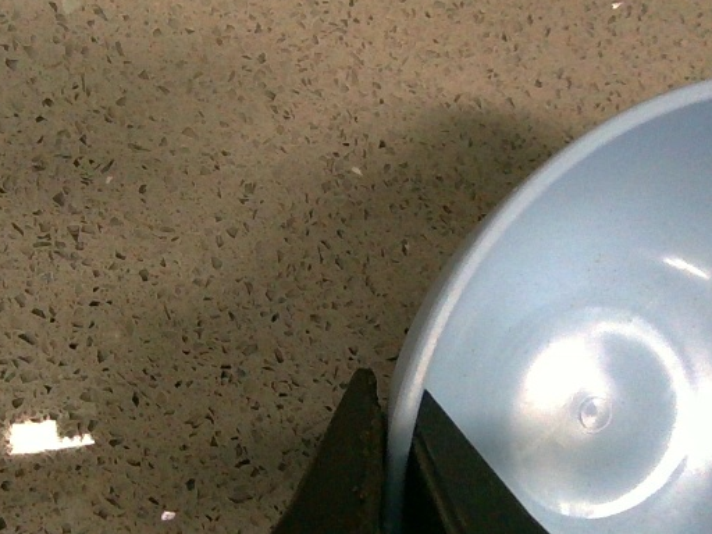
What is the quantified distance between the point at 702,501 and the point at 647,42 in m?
0.149

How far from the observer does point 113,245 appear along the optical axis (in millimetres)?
126

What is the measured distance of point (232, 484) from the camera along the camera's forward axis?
0.424 feet

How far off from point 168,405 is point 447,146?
0.103 meters

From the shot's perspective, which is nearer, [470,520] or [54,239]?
[470,520]

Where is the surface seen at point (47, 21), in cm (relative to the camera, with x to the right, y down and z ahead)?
(-7.2, -5.7, 12.7)

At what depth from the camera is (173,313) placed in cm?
12.9

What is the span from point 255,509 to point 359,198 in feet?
0.274

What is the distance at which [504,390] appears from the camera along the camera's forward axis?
0.127m

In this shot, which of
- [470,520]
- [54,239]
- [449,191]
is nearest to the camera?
[470,520]

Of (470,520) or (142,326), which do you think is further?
(142,326)

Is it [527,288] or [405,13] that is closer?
[527,288]

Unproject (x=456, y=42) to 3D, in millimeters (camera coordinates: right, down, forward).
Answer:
(30, -67, 169)

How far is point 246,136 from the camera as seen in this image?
141 millimetres

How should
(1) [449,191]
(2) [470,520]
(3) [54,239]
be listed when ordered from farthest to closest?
(1) [449,191] → (3) [54,239] → (2) [470,520]

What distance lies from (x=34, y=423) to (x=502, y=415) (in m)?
0.104

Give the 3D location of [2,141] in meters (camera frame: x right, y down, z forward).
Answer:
(-0.079, -0.028, 0.120)

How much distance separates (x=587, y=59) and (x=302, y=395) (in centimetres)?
14.3

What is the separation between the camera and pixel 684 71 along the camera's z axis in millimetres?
203

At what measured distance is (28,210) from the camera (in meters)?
0.120

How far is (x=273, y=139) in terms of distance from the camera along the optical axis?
0.470 ft

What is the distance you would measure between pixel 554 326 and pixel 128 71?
0.118 meters

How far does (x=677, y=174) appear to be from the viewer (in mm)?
117
